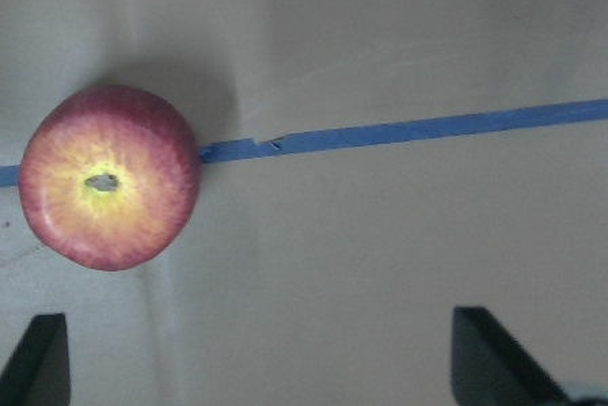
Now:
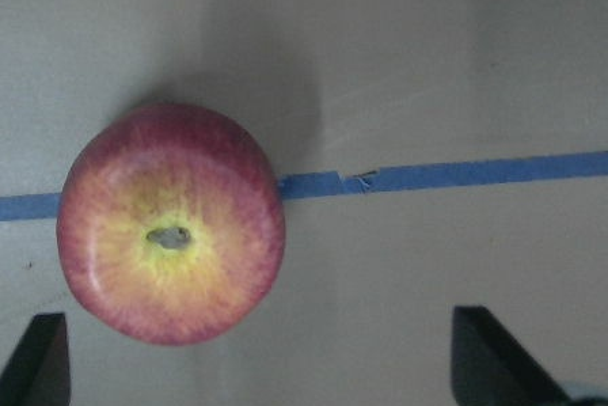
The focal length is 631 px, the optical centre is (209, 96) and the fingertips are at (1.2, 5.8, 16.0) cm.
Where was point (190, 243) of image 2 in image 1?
[118, 186]
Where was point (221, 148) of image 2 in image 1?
[140, 113]
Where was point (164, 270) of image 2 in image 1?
[99, 207]
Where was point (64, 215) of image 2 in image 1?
[22, 169]
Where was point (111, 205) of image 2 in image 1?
[56, 158]
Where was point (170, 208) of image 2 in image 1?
[101, 159]
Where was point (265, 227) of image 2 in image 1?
[175, 172]
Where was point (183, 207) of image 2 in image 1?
[111, 158]
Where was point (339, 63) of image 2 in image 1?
[248, 51]
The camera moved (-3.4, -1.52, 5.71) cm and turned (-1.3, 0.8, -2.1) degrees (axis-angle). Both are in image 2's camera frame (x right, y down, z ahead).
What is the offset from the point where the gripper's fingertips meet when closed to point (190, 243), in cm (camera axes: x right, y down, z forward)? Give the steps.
Same point in image 1: (118, 186)
Lens distortion: small
With the camera's turn undone = (118, 186) rotated by (1.3, -0.8, 2.1) degrees = (106, 168)
Disparity in x = 106 - 190 = -84 px
Pixels from centre = 106 - 209 = -103 px
Depth = (focal length * move right - pixels from centre * move ahead) / disparity = (631 * (-3.4) - (-103) * 5.71) / (-84) = (-2145.4 - (-588.13)) / (-84) = -1557.27 / (-84) = 18.5 cm
Right of the camera = (x - centre x) * depth / focal length = (190 - 209) * 18.5 / 631 = -0.6 cm
Down from the camera = (y - centre y) * depth / focal length = (243 - 96) * 18.5 / 631 = 4.3 cm
Offset = (right, down, depth) - fingertips = (-0.6, 4.3, 18.5) - (1.2, 5.8, 16.0) = (-1.8, -1.5, 2.5) cm
Between the fingers? no
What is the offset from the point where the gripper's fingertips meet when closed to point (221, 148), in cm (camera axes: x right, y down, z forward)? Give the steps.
Same point in image 1: (140, 113)
Lens distortion: small
With the camera's turn undone = (140, 113) rotated by (1.3, -0.8, 2.1) degrees = (131, 96)
Disparity in x = 131 - 221 = -90 px
Pixels from centre = 131 - 209 = -78 px
Depth = (focal length * move right - pixels from centre * move ahead) / disparity = (631 * (-3.4) - (-78) * 5.71) / (-90) = (-2145.4 - (-445.38)) / (-90) = -1700.02 / (-90) = 18.9 cm
Right of the camera = (x - centre x) * depth / focal length = (221 - 209) * 18.9 / 631 = 0.4 cm
Down from the camera = (y - centre y) * depth / focal length = (148 - 96) * 18.9 / 631 = 1.6 cm
Offset = (right, down, depth) - fingertips = (0.4, 1.6, 18.9) - (1.2, 5.8, 16.0) = (-0.8, -4.2, 2.9) cm
Between the fingers? no
